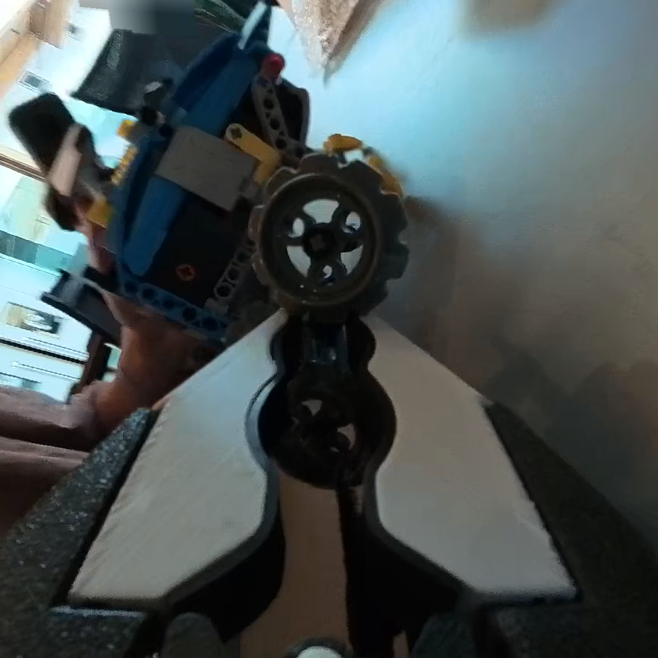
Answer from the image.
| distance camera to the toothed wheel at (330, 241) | 4.9 inches |
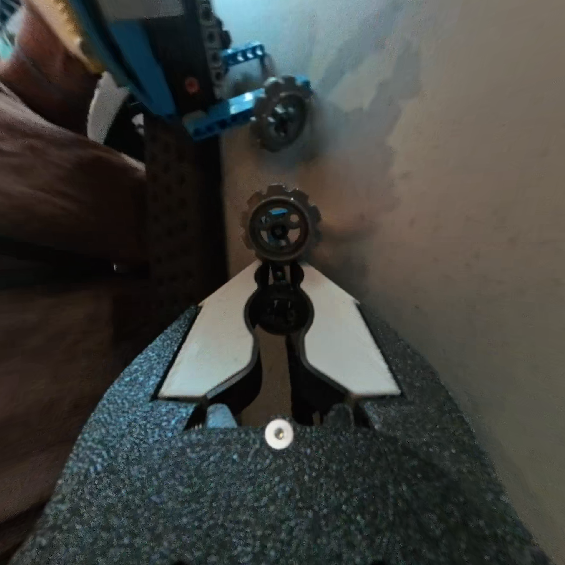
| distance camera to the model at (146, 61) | 4.7 inches |
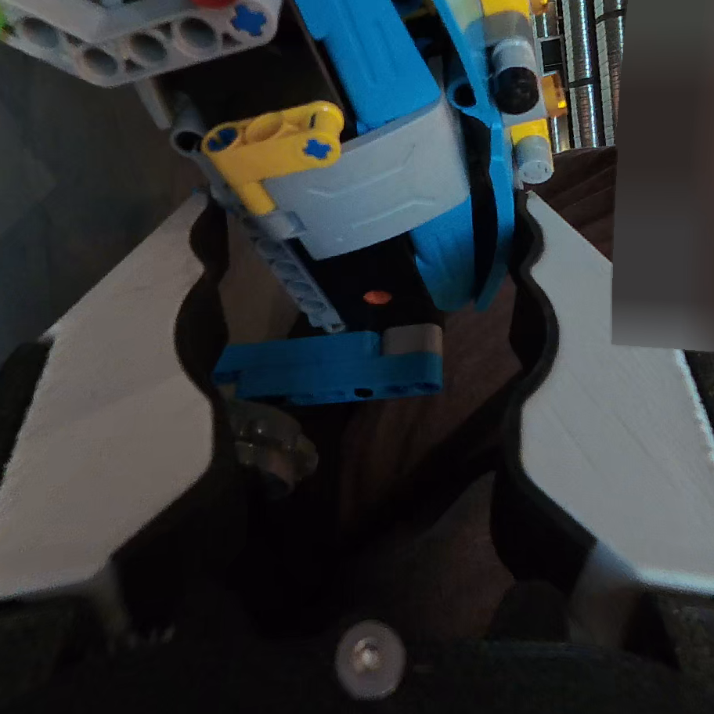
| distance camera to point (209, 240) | 4.6 inches |
